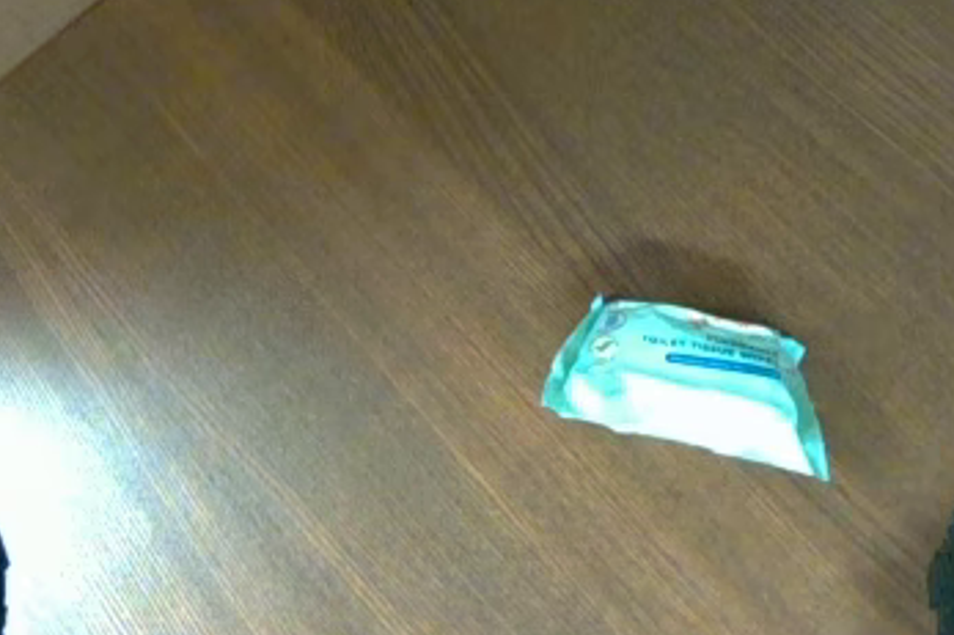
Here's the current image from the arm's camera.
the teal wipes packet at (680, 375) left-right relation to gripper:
Right
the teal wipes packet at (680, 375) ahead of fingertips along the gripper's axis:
25.2 centimetres
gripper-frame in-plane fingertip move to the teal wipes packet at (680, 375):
Right: 7.7 centimetres, then down: 15.2 centimetres
